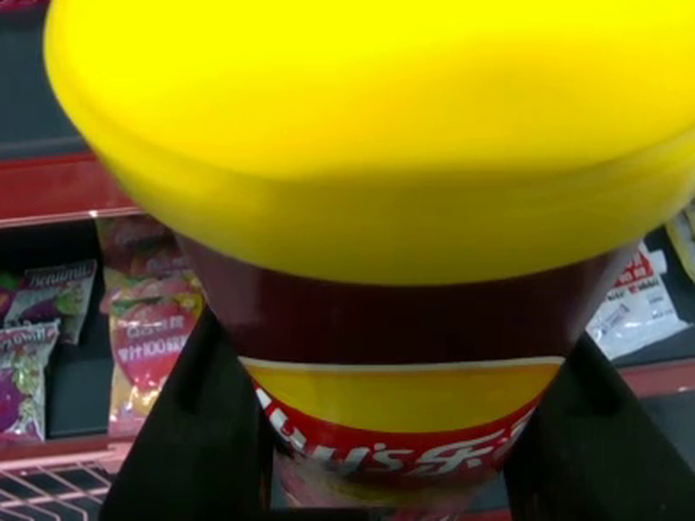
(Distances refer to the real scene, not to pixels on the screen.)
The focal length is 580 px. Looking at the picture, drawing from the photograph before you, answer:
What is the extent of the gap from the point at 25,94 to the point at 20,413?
431mm

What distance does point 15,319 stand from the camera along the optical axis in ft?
2.369

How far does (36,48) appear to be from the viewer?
402mm

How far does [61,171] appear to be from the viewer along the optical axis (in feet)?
1.078

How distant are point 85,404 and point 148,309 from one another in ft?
0.429

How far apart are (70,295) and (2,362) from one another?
0.386ft

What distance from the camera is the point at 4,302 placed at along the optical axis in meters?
0.752

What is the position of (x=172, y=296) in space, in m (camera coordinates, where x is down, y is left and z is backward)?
(0.046, 0.218, -0.714)

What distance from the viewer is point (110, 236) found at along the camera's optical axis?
79.8 centimetres

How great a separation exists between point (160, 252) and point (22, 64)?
420mm

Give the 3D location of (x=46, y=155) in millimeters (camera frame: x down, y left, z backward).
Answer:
(-61, 173, -327)

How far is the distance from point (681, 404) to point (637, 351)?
0.488 meters

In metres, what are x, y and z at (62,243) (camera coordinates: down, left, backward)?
(-0.023, 0.400, -0.800)

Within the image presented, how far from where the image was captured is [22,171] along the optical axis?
0.327m

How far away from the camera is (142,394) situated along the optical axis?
2.156 feet

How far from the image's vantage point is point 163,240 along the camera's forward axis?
800 mm

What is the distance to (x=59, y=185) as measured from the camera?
333 mm
